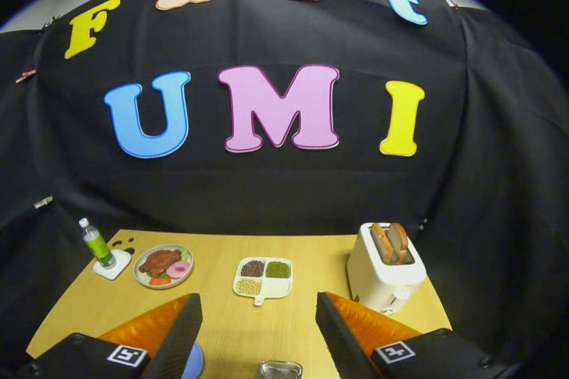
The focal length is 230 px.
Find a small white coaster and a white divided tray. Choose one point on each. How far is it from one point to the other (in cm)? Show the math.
Small white coaster: pixel (122, 257), depth: about 72.7 cm
White divided tray: pixel (274, 287), depth: about 58.2 cm
Gap in the image plane: about 53.6 cm
Depth gap = 72.7 - 58.2 = 14.5 cm
Distance = sqrt(gap in the image plane^2 + depth gap^2) = sqrt(53.6^2 + 14.5^2) = 55.5 cm
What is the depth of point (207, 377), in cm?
34.6
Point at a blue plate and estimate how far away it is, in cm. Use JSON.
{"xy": [195, 360], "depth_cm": 37.9}
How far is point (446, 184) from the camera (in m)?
0.714
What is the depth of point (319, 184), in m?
0.765
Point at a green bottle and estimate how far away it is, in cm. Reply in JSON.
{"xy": [94, 241], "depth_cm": 60.7}
